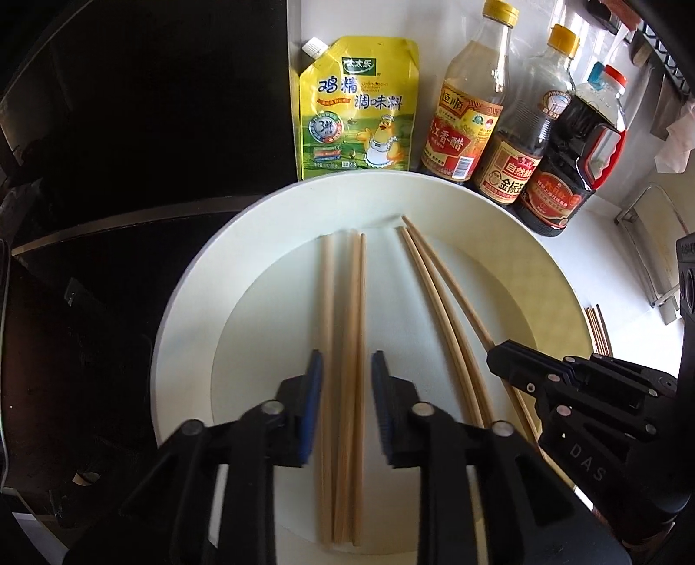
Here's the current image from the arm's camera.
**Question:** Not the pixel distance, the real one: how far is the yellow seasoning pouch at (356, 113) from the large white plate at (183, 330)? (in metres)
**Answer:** 0.258 m

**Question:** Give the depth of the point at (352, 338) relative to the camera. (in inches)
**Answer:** 7.1 in

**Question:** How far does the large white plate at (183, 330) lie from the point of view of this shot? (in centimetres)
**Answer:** 13.5 cm

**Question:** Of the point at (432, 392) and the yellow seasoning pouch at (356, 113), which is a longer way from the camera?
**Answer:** the yellow seasoning pouch at (356, 113)

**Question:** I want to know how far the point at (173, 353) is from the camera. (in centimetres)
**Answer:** 12.4 cm

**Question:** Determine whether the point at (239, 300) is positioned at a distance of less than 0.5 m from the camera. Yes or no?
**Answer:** yes

